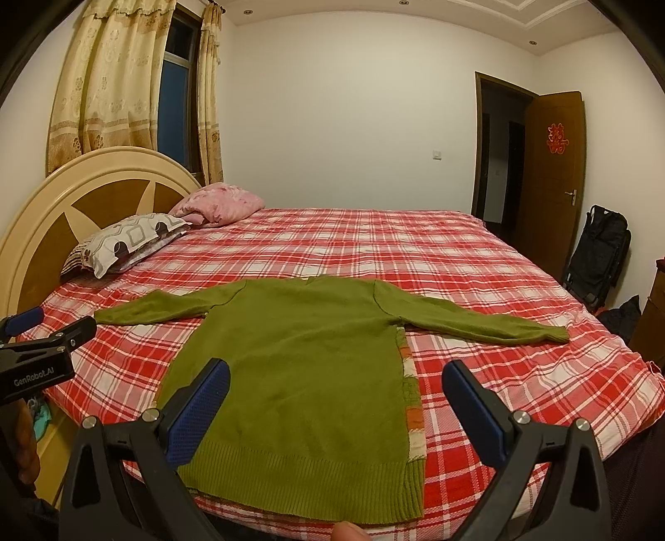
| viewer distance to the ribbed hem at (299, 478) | 22.6 cm |
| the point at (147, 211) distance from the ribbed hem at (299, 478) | 151.4 cm |
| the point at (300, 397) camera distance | 32.9 cm |
